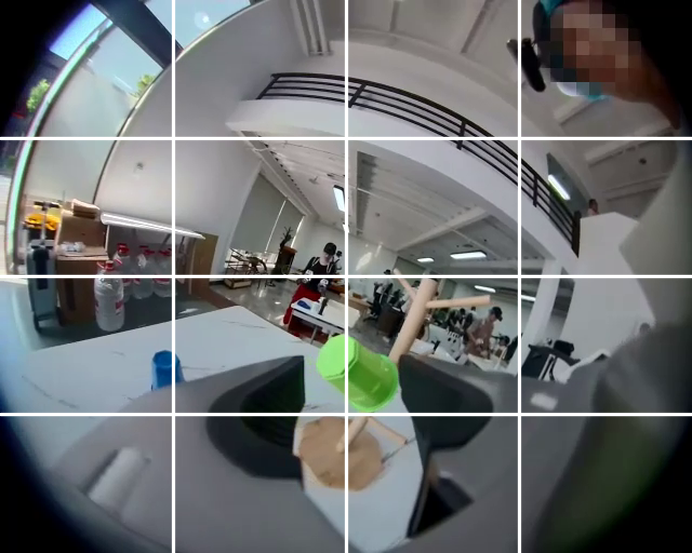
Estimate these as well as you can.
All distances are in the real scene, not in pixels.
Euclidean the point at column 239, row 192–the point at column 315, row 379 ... 12 feet
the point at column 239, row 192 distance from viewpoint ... 8 feet
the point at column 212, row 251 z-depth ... 8 feet
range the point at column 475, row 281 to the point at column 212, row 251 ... 23 feet
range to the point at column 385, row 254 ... 16 feet
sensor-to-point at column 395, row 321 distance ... 12 feet
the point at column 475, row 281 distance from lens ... 15 feet
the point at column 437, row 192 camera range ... 7 feet
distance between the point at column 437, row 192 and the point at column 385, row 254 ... 9 feet
